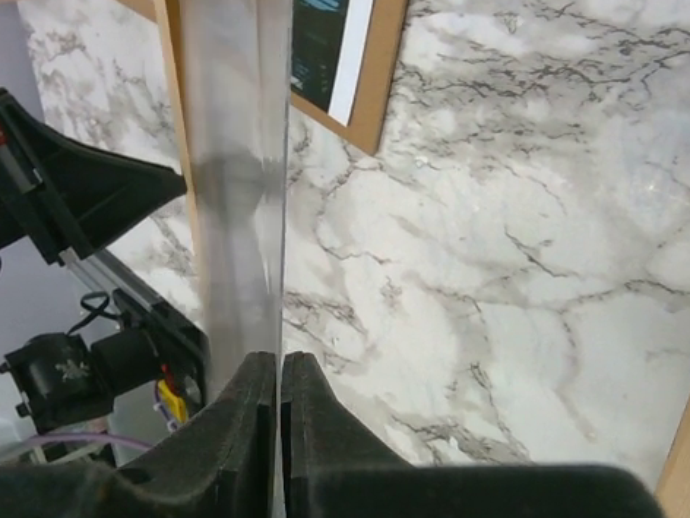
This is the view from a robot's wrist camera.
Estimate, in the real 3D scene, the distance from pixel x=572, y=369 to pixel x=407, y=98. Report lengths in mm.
132 mm.

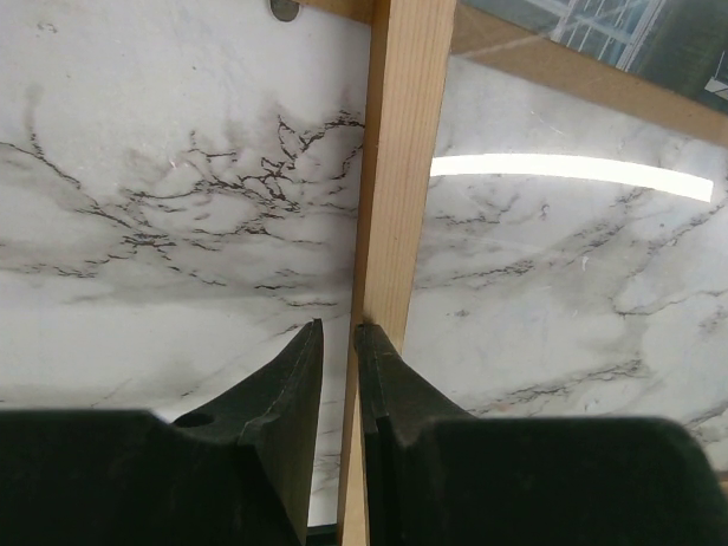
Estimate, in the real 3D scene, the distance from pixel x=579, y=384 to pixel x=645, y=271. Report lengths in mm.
66 mm.

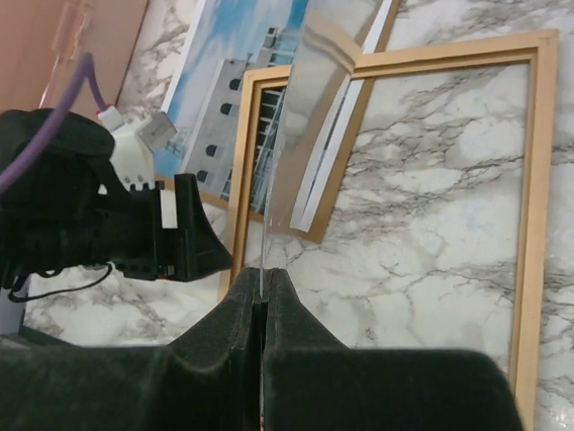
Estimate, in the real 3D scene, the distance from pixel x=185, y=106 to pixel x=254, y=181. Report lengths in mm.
172 mm.

